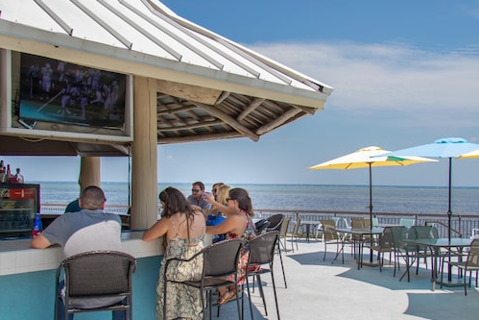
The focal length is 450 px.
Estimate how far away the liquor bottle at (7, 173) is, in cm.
656.2
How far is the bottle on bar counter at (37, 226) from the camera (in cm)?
421.5
